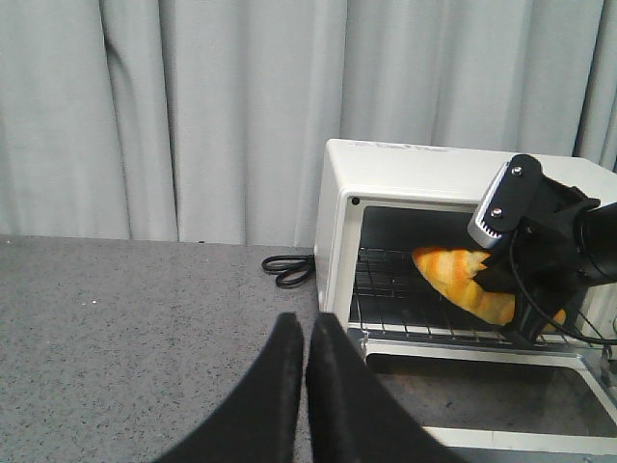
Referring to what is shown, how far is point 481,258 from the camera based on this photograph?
48.3 centimetres

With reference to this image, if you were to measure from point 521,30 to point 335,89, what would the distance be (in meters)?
0.265

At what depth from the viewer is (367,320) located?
0.525 meters

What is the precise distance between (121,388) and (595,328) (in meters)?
0.496

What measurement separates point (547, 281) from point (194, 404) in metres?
0.332

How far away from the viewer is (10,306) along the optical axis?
568 millimetres

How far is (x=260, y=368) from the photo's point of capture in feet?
0.269

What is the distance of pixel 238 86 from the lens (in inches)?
26.44

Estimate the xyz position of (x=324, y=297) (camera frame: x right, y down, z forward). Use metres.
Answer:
(0.016, 0.095, 0.512)

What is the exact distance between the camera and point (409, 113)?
0.708 metres

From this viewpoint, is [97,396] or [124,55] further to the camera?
[124,55]

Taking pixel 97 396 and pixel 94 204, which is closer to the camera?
pixel 97 396

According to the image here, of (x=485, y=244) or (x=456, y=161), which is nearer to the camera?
(x=485, y=244)

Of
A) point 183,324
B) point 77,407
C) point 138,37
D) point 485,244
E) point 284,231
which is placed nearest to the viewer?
point 485,244

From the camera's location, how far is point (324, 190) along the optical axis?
59.6cm

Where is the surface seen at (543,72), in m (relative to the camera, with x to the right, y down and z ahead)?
(0.346, -0.203, 0.705)

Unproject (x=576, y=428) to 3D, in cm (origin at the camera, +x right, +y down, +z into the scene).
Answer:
(25.7, 21.0, 45.7)

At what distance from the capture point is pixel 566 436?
40.6cm

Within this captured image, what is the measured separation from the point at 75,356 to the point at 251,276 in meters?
0.246

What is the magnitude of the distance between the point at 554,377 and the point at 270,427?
1.823 ft

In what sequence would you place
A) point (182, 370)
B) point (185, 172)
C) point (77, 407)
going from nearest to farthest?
point (77, 407) → point (182, 370) → point (185, 172)

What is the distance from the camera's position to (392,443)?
0.202ft

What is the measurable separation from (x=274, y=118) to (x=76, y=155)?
0.960ft
